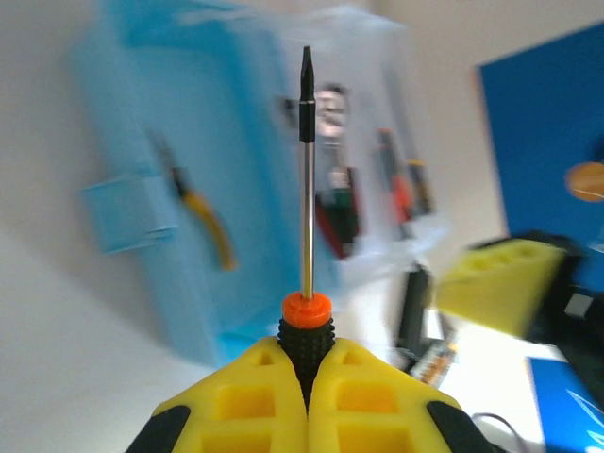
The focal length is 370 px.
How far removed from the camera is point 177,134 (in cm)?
31.2

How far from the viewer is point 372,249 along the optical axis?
354 mm

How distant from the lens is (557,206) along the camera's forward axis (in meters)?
0.61

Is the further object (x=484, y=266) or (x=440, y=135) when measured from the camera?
(x=440, y=135)

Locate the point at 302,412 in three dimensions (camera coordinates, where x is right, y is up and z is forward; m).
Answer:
(0.000, -0.031, 0.061)

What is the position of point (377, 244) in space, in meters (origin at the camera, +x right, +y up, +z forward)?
(0.071, -0.018, 0.355)

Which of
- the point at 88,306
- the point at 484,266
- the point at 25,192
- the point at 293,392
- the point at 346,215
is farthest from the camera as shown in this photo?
the point at 346,215

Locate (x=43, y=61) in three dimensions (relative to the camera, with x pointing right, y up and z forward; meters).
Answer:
(-0.171, 0.109, 0.243)

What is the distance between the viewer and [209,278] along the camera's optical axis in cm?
31.9

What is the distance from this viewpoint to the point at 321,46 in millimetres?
337

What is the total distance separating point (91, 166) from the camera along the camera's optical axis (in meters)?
0.26

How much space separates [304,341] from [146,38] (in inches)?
11.45

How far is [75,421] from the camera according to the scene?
0.23m

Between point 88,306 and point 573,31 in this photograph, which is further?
point 573,31

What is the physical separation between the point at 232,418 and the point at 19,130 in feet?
0.82

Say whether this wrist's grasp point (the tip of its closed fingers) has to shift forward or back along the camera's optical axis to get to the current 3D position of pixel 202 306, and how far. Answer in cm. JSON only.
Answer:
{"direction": "forward", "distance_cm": 14.1}

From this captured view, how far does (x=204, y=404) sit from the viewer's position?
0.209 feet

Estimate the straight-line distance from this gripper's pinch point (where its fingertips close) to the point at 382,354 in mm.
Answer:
480

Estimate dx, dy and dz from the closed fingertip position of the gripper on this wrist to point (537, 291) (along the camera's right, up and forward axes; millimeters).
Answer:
(120, 1, 96)

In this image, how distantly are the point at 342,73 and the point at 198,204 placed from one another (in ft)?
0.59

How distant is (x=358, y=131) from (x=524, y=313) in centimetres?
21.4

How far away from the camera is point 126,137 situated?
0.736 ft

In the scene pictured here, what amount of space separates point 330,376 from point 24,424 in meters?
0.24

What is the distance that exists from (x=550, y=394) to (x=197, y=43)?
810mm

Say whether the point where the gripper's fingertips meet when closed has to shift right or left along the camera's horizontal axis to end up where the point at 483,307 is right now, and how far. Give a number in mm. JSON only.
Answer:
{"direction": "right", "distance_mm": 94}

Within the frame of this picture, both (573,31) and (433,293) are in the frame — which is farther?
(573,31)

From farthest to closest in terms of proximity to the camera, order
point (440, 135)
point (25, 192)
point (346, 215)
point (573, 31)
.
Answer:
point (440, 135)
point (573, 31)
point (346, 215)
point (25, 192)
